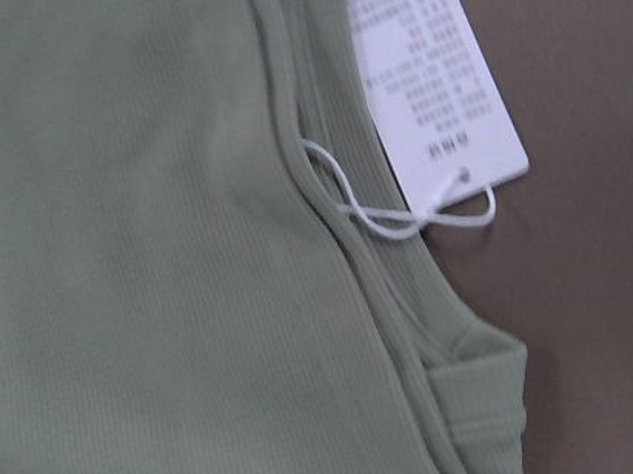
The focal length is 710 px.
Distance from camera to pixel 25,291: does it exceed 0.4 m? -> no
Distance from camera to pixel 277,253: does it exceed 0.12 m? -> yes
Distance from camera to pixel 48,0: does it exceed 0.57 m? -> no
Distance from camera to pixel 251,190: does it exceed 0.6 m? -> no
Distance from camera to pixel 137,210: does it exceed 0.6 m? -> no
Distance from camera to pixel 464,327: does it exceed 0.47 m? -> no
